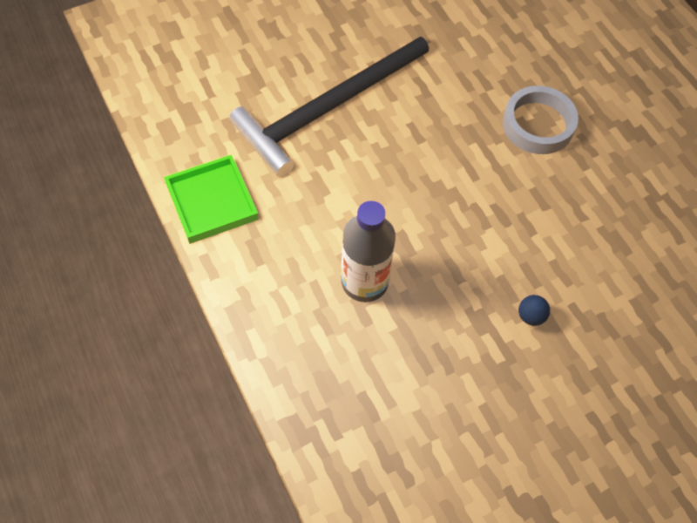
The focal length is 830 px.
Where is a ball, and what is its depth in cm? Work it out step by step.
Pixel: (534, 310)
Opposite edges: (518, 310), (550, 310)
Span in pixels = 550 − 518 = 32 px
Real span ≈ 3.6 cm
Distance = focal length × real span / span in pixels = 830 × 3.6 / 32 = 93.4 cm
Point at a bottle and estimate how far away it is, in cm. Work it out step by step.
Pixel: (367, 253)
Opposite edges: (343, 250), (393, 252)
Span in pixels = √((393 − 343)² + (252 − 250)²) = 50 px
Real span ≈ 5.6 cm
Distance = focal length × real span / span in pixels = 830 × 5.6 / 50 = 93.0 cm
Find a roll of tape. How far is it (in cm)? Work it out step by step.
Pixel: (547, 99)
Opposite edges: (506, 108), (574, 131)
Span in pixels = √((574 − 506)² + (131 − 108)²) = 72 px
Real span ≈ 9.4 cm
Distance = focal length × real span / span in pixels = 830 × 9.4 / 72 = 108.4 cm
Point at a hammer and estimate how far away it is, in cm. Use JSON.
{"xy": [318, 106], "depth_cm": 111.2}
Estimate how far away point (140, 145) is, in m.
1.105
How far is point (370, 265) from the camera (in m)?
0.921
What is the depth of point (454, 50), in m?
1.194
